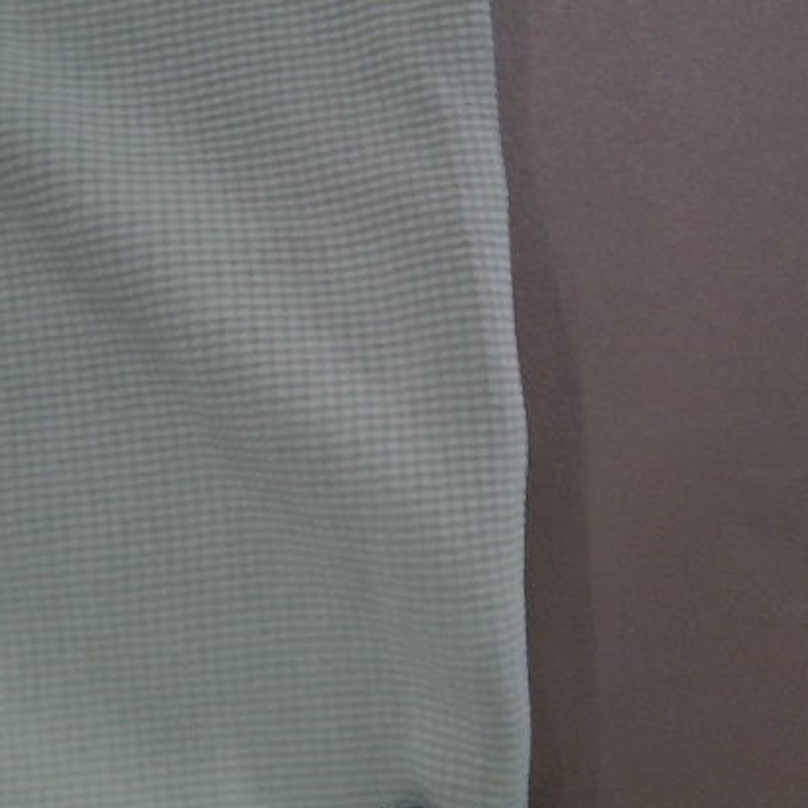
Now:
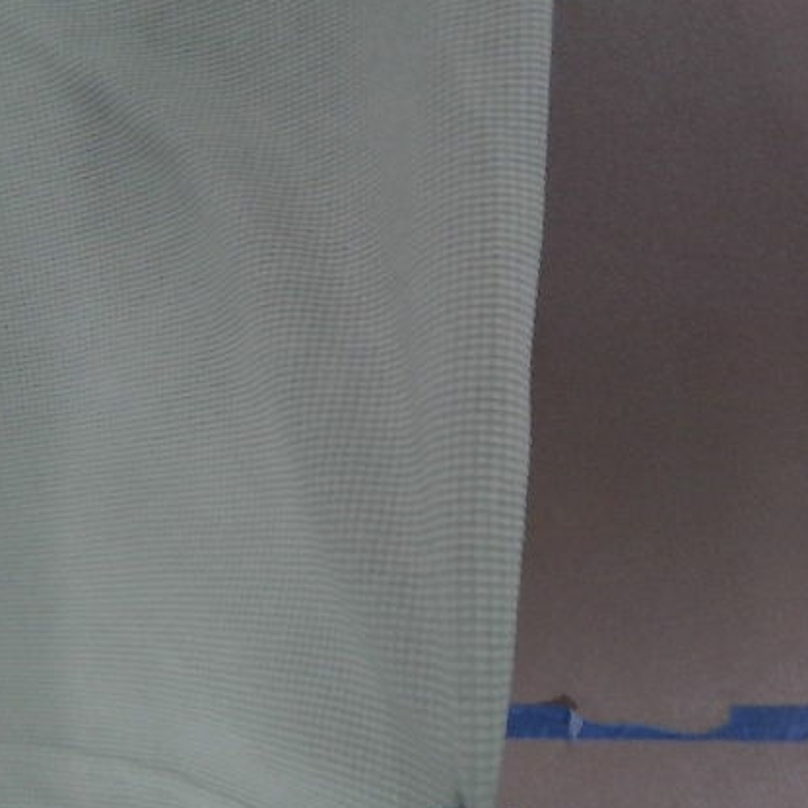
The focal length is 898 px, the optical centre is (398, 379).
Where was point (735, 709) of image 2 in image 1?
out of view
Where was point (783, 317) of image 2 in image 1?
[725, 308]
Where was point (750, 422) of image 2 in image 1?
[674, 469]
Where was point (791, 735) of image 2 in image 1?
out of view
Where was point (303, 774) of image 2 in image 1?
out of view
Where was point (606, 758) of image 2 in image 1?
out of view
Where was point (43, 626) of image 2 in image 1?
out of view
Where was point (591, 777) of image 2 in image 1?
out of view
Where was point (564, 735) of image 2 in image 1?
out of view
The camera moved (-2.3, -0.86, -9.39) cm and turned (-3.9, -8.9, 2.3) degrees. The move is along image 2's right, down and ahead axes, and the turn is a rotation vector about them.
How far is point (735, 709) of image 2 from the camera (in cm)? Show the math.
In image 1: out of view, so can't triangulate
Estimated depth ~ 24.3 cm
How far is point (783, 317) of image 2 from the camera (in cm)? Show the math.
In image 1: (725, 308)
Lens distortion: small
Corrected for the turn = (725, 308) rotated by (3.9, 8.9, -2.3) degrees = (893, 221)
Parallax in x = 893 - 783 = 110 px
Pixels from centre = 893 - 398 = 495 px
Depth = (focal length * move right - pixels from centre * move ahead) / parallax = (898 * (-2.3) - 495 * (-9.39)) / 110 = (-2065.4 - (-4648.05)) / 110 = 2582.65 / 110 = 23.5 cm
